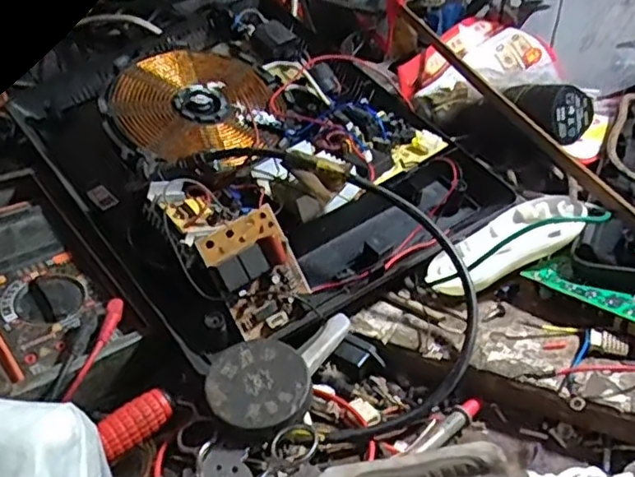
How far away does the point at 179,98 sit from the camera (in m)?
0.535

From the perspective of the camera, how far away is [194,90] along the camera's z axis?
545 mm

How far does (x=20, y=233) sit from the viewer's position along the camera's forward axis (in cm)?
47.2

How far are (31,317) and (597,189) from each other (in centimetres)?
40.2

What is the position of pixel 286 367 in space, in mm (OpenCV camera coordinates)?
(-18, 73, 355)

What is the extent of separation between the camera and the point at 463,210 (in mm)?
516

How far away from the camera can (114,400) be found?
424 millimetres

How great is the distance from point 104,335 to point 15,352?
5.8 cm

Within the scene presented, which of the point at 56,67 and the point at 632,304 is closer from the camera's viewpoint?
the point at 632,304

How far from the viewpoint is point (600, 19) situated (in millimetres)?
925

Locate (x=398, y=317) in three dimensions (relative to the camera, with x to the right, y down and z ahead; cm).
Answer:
(5.7, 5.5, 43.7)

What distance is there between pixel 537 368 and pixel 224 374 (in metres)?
0.185

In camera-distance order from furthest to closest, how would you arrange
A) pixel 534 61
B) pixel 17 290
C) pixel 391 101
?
1. pixel 534 61
2. pixel 391 101
3. pixel 17 290

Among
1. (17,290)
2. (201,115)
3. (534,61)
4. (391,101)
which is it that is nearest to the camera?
(17,290)

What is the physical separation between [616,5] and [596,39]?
0.176ft

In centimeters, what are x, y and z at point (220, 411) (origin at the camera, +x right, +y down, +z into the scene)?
(-5.2, 9.4, 33.8)

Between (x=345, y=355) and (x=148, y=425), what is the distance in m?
0.132

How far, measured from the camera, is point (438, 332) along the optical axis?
41.2cm

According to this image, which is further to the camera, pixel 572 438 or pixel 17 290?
pixel 17 290

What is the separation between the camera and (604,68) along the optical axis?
2.508ft

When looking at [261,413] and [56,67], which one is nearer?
[261,413]

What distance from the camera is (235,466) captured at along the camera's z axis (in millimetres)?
326

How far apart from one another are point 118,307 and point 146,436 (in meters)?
0.095
